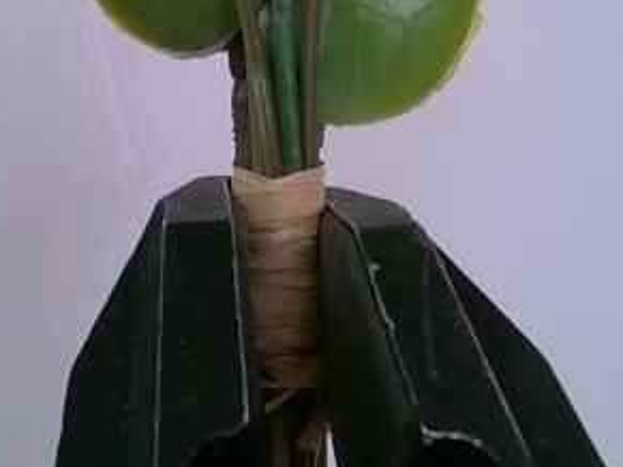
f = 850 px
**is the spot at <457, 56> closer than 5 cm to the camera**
No

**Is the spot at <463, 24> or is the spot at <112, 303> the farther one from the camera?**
The spot at <463, 24>

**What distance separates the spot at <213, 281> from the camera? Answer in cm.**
Roughly 7.5 cm

